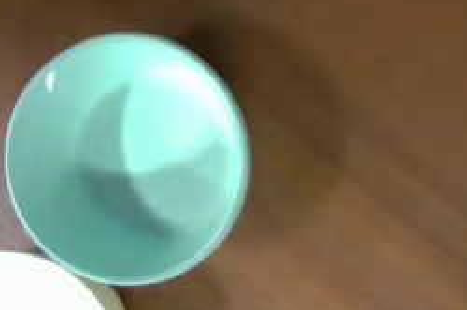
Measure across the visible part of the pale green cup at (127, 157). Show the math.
Physical span: about 12.3 cm
Edge pixels: (127, 34), (127, 284)
Span in the image = 284 - 34 = 250 px
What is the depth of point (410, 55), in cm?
33.2
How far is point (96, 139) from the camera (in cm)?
34.2
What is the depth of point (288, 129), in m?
0.34
